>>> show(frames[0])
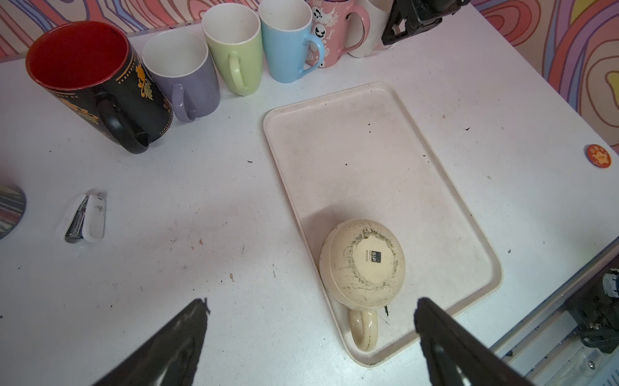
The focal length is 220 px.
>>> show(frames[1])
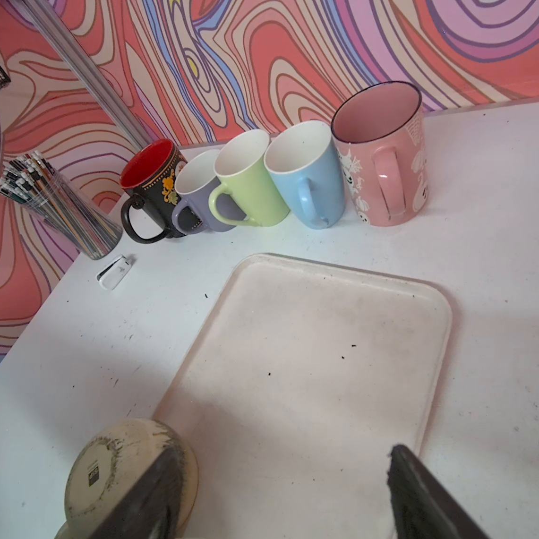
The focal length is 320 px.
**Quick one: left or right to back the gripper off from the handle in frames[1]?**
left

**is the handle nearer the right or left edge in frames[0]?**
left

